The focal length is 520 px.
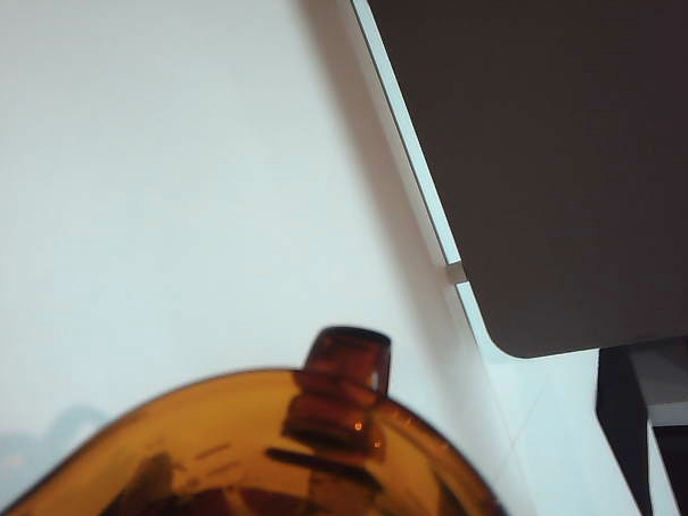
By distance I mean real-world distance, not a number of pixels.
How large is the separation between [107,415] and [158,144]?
15.2 centimetres

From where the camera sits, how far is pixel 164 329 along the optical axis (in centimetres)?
27.2

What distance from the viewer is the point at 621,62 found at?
41.1 centimetres

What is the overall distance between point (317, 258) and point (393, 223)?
0.128m

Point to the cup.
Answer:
(254,465)

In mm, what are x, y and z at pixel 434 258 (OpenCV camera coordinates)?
(95, 0, 539)

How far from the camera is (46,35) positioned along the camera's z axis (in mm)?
266

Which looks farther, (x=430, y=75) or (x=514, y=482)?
(x=514, y=482)

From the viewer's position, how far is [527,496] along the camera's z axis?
0.562 metres

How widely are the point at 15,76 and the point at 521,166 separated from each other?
389 millimetres

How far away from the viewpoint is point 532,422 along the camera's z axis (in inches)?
24.70

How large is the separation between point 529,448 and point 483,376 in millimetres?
121

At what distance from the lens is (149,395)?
0.256 metres

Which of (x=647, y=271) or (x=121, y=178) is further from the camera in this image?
(x=647, y=271)

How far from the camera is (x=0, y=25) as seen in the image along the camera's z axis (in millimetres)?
248

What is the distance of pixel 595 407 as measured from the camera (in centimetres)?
84.7

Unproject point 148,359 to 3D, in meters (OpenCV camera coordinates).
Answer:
(-0.097, 0.051, 0.261)

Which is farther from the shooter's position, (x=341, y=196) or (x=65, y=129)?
(x=341, y=196)
